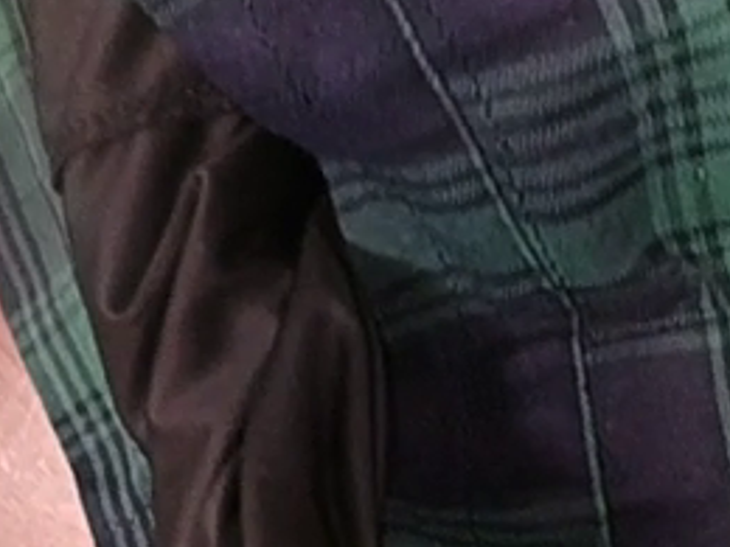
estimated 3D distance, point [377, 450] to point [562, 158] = 5 centimetres
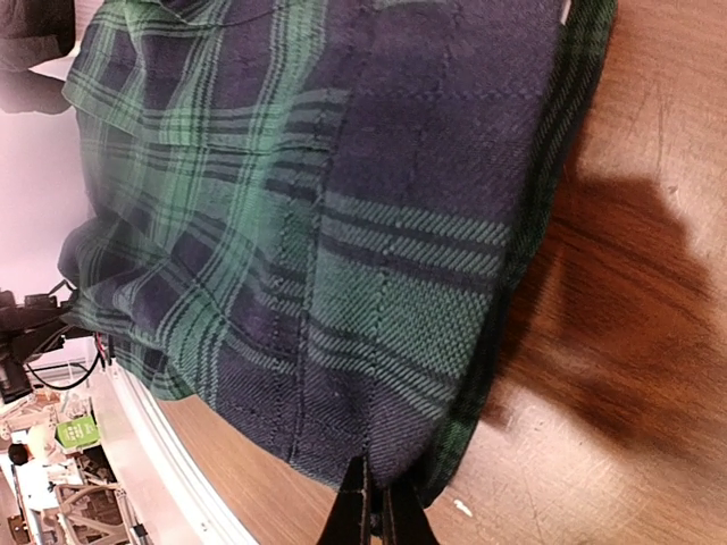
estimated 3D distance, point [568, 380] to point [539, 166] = 6 centimetres
